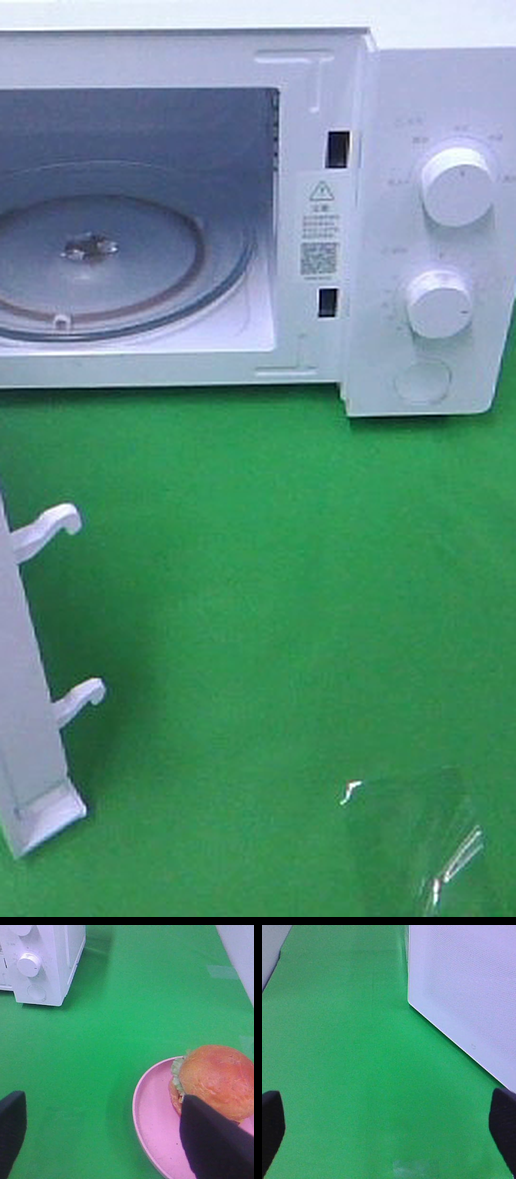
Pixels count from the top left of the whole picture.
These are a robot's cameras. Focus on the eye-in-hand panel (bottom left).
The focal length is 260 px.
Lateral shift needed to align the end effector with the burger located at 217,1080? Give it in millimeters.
Estimate: 131 mm right.
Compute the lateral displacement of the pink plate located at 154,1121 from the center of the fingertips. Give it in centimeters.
Roughly 7.0 cm right.
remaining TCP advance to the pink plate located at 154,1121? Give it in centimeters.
Approximately 20.2 cm.
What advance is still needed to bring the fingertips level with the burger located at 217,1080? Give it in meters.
That'd be 0.165 m.
